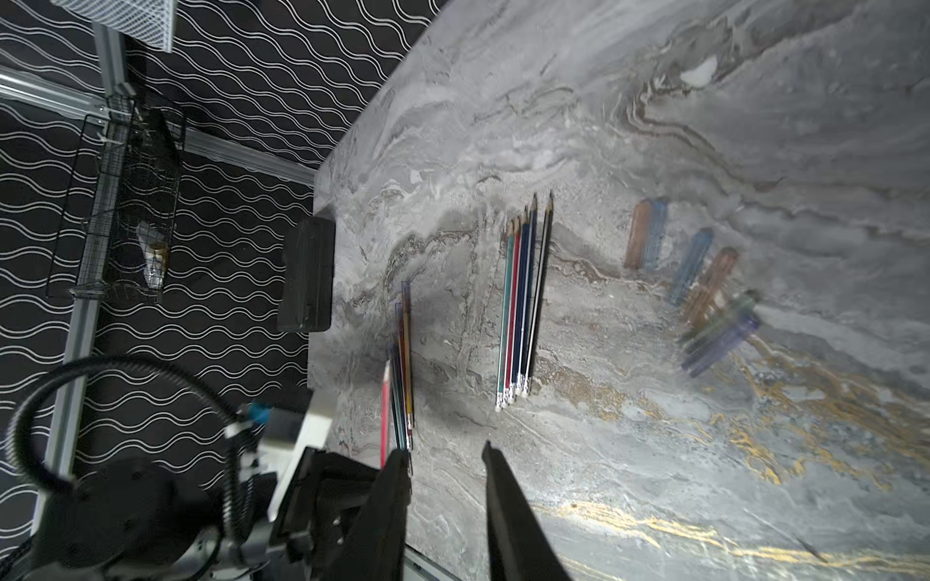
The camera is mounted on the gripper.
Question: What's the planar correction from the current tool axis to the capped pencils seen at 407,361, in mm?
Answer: left 65mm; down 212mm

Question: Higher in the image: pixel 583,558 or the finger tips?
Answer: the finger tips

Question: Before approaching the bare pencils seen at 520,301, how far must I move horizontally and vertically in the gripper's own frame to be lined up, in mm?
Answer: right 69mm; down 74mm

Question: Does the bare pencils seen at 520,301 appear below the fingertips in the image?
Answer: no

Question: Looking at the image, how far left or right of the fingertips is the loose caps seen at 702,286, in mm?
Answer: right 169mm

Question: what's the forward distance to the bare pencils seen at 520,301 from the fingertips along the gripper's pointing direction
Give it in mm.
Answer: roughly 226mm

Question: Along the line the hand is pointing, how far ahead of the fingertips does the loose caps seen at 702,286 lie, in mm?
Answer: roughly 134mm

